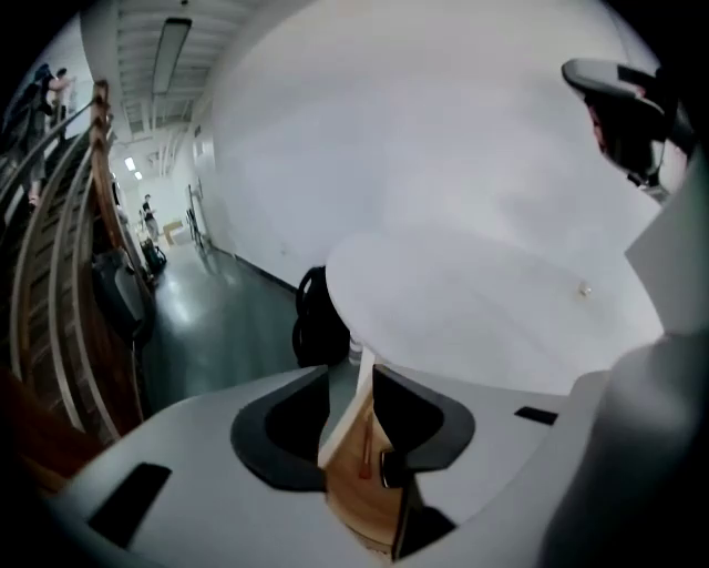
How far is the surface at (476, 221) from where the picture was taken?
Roughly 47.1 centimetres.
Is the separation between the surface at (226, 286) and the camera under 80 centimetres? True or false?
False.
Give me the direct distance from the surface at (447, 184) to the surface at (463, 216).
Roughly 12.5 centimetres.
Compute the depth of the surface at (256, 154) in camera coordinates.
Roughly 86.4 centimetres.
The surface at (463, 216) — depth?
Roughly 49.1 centimetres.
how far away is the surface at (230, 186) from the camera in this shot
Roughly 119.5 centimetres.
